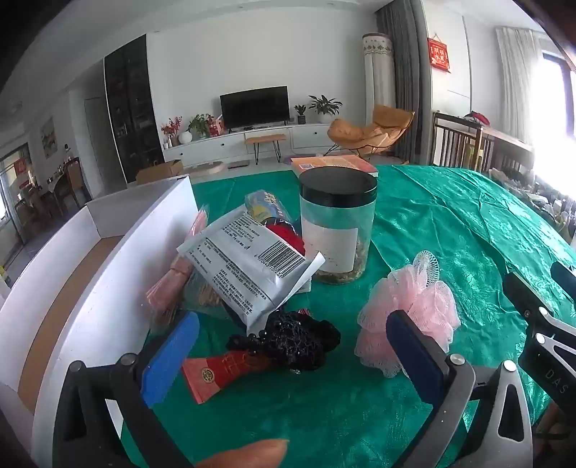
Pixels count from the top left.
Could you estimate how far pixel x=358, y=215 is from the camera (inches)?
8.2
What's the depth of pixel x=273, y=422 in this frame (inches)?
5.4
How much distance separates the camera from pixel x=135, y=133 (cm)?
223.3
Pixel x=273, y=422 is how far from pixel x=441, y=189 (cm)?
59.6
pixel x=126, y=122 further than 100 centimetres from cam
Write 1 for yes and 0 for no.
1
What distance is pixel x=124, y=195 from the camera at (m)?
0.348
